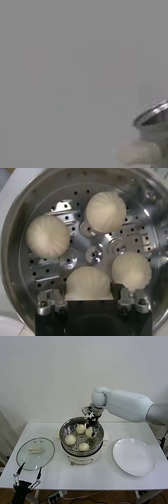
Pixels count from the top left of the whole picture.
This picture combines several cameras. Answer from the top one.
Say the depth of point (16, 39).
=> 71.6 cm
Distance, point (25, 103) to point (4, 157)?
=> 11.1 cm
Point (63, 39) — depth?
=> 73.6 cm
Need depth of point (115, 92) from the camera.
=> 75.4 cm
